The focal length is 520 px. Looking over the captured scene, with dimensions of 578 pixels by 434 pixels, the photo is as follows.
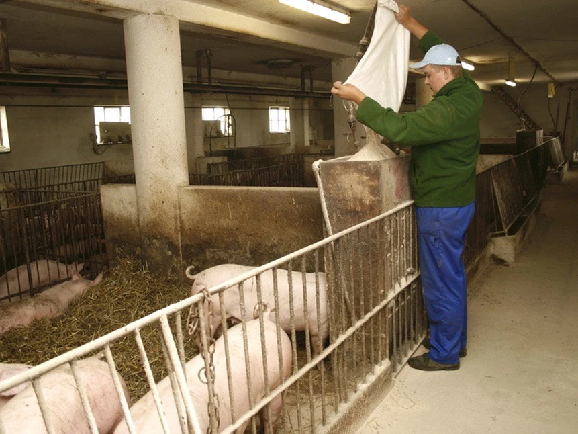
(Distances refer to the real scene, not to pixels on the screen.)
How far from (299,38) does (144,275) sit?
15.7 ft

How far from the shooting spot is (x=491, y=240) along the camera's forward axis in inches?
237

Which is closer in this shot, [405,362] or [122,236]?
[405,362]

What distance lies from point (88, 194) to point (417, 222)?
383 centimetres

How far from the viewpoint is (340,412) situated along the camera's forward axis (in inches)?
110

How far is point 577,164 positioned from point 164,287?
18.5m

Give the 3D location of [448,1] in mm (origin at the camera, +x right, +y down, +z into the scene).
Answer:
(2032, -2736, 6616)

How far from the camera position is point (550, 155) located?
13724mm

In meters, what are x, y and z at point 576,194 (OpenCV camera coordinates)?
(6.36, -0.50, 11.48)

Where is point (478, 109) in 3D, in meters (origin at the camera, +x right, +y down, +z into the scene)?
(1.25, -0.71, 3.41)

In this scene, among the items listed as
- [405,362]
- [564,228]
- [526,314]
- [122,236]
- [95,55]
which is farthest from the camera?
[95,55]

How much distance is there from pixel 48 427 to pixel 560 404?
287 centimetres

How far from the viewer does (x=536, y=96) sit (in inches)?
831

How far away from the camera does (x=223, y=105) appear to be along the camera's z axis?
17.9m

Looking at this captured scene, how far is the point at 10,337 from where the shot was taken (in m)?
4.26

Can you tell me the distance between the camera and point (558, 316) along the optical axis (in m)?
4.44

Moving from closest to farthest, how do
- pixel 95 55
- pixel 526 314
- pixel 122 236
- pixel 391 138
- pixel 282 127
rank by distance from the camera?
1. pixel 391 138
2. pixel 526 314
3. pixel 122 236
4. pixel 95 55
5. pixel 282 127

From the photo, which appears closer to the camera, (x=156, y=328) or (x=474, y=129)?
(x=474, y=129)

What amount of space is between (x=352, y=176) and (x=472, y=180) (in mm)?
874

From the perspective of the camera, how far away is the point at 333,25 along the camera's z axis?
7.79m

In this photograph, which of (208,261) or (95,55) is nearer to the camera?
(208,261)

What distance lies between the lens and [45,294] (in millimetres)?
4861

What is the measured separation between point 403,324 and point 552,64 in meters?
12.8
